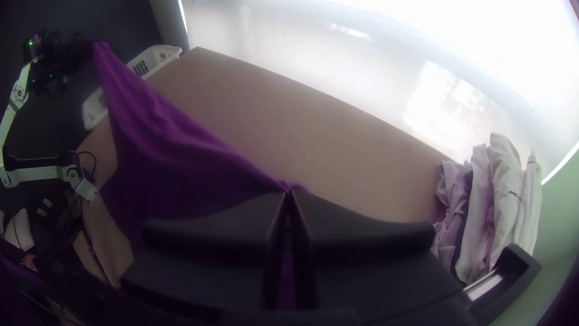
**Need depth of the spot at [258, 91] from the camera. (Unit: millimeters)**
Maybe 593 millimeters.

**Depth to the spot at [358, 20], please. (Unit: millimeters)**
472 millimeters or so.

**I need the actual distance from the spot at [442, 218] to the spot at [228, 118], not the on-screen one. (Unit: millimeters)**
About 566 millimeters apart.

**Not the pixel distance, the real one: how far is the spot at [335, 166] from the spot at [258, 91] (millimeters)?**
roughly 315 millimeters

